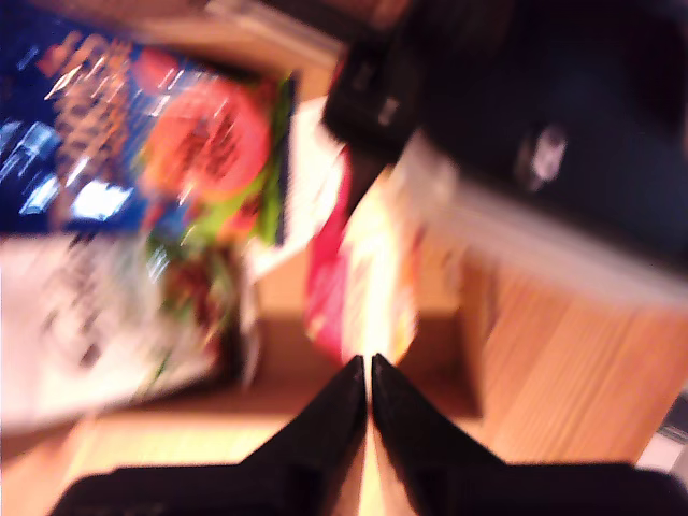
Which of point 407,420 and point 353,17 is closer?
point 407,420

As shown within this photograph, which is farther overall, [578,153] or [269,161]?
[269,161]

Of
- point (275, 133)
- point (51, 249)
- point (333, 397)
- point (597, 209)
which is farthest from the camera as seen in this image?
point (275, 133)

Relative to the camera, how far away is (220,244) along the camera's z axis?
0.937 ft

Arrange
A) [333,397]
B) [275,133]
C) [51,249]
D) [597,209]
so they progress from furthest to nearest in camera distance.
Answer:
[275,133] > [51,249] > [333,397] > [597,209]

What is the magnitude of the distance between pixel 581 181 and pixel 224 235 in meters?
0.229

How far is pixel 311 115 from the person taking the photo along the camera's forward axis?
29.1 cm

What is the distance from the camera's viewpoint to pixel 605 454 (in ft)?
1.013

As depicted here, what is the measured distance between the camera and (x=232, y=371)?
29.6 cm

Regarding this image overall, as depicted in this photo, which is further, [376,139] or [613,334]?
[613,334]

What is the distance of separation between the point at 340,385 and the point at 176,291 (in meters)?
0.182

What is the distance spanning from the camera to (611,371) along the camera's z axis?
0.304 meters

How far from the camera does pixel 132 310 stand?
0.247m

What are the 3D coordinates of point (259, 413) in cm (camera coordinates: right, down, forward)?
(-4.7, 7.7, 25.1)

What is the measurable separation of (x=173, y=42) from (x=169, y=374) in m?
0.166

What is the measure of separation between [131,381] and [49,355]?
0.129 feet

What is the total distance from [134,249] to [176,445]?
0.144 m

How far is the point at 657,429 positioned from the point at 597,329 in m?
0.075

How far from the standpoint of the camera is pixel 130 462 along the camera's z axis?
324mm

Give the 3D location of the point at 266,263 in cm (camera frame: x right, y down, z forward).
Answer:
(-5.3, 0.0, 30.2)

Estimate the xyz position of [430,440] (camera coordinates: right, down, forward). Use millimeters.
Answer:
(14, 31, 86)

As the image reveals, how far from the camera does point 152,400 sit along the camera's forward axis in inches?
10.27

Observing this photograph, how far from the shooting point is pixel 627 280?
8.6cm
